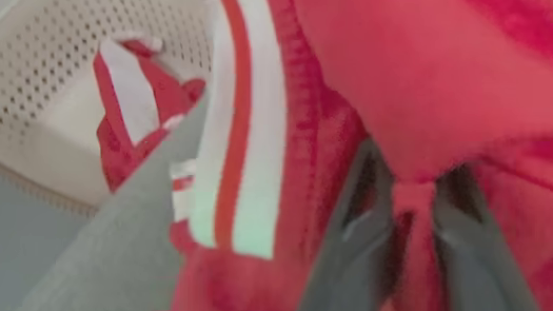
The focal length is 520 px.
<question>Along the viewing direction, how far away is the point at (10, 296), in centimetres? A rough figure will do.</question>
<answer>55 centimetres</answer>
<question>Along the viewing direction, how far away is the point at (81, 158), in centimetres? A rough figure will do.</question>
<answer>61 centimetres</answer>
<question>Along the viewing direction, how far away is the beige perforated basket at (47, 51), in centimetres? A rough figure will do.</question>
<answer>61 centimetres</answer>
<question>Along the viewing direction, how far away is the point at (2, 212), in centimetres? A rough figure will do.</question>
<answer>59 centimetres</answer>
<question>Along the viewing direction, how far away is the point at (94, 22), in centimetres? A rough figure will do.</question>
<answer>63 centimetres</answer>
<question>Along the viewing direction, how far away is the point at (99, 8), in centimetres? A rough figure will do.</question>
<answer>62 centimetres</answer>
